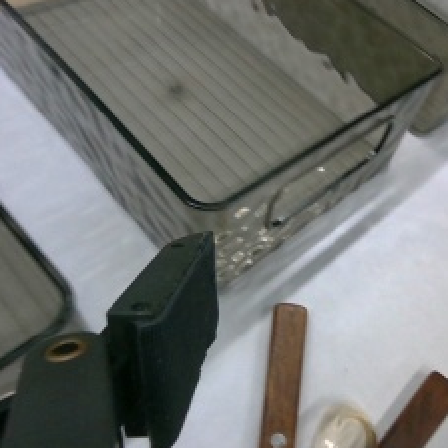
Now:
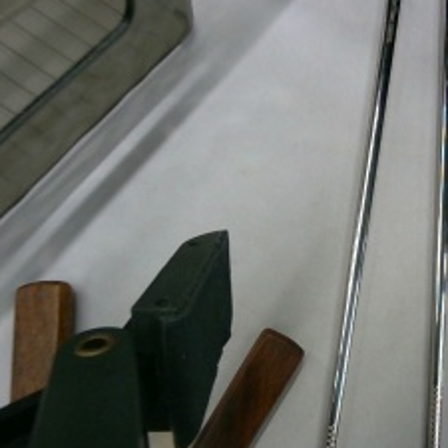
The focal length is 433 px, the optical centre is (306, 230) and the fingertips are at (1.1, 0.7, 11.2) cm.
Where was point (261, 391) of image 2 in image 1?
[432, 412]
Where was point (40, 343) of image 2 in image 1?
[291, 342]
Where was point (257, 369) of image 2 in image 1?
[429, 397]
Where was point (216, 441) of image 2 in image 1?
[401, 440]
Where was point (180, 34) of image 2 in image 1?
[381, 166]
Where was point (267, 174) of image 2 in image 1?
[433, 268]
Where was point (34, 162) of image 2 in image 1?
[285, 228]
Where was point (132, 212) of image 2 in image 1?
[343, 273]
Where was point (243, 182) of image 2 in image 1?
[417, 270]
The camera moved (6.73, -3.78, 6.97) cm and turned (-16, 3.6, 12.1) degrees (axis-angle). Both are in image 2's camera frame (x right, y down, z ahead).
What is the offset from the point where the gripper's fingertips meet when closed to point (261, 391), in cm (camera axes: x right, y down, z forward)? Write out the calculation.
Same point in image 1: (432, 412)
Lens distortion: small
Corrected for the turn = (432, 412) rotated by (16, -3.6, -12.1) degrees = (416, 256)
Disparity in x = 416 − 261 = 155 px
Pixels from centre = 416 − 306 = 110 px
Depth = (focal length × move right − pixels from centre × move ahead) ÷ disparity = (433 × 6.73 − 110 × 6.97) ÷ 155 = (2914.09 − 766.7) ÷ 155 = 2147.39 ÷ 155 = 13.9 cm
Right of the camera = (x − centre x) × depth ÷ focal length = (261 − 306) × 13.9 ÷ 433 = -1.4 cm
Down from the camera = (y − centre y) × depth ÷ focal length = (391 − 230) × 13.9 ÷ 433 = 5.2 cm
From the fingertips = (right, down, depth) − fingertips = (-1.4, 5.2, 13.9) − (1.1, 0.7, 11.2) = (-2.5, 4.5, 2.7) cm
Would closing now pinch that exact spot? no
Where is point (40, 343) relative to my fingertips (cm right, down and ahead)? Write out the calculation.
Same point in image 1: (291, 342)
Lens distortion: small
Corrected for the turn = (291, 342) rotated by (16, -3.6, -12.1) degrees = (275, 223)
Disparity in x = 275 − 40 = 235 px
Pixels from centre = 275 − 306 = -31 px
Depth = (focal length × move right − pixels from centre × move ahead) ÷ disparity = (433 × 6.73 − (-31) × 6.97) ÷ 235 = (2914.09 − (-216.07)) ÷ 235 = 3130.16 ÷ 235 = 13.3 cm
Right of the camera = (x − centre x) × depth ÷ focal length = (40 − 306) × 13.3 ÷ 433 = -8.2 cm
Down from the camera = (y − centre y) × depth ÷ focal length = (343 − 230) × 13.3 ÷ 433 = 3.5 cm
From the fingertips = (right, down, depth) − fingertips = (-8.2, 3.5, 13.3) − (1.1, 0.7, 11.2) = (-9.3, 2.8, 2.1) cm
Would closing now pinch that exact spot? no
